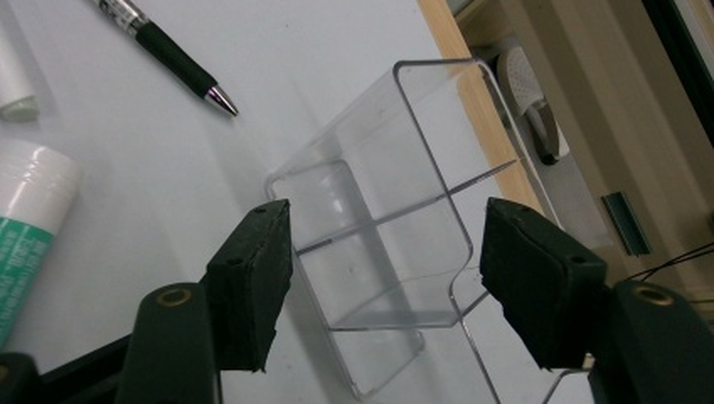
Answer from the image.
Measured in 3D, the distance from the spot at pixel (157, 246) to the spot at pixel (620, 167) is 1.320 metres.
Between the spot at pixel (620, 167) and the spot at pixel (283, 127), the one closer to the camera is the spot at pixel (283, 127).
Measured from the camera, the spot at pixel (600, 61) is 1.096 metres away.
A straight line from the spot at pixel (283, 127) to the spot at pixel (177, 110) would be 0.055 metres long.
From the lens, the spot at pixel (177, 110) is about 0.172 metres away.
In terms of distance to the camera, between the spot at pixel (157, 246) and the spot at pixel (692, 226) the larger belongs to the spot at pixel (692, 226).
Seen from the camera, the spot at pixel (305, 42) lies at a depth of 0.234 metres.
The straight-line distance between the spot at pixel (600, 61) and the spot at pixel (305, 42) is 1.198 metres.
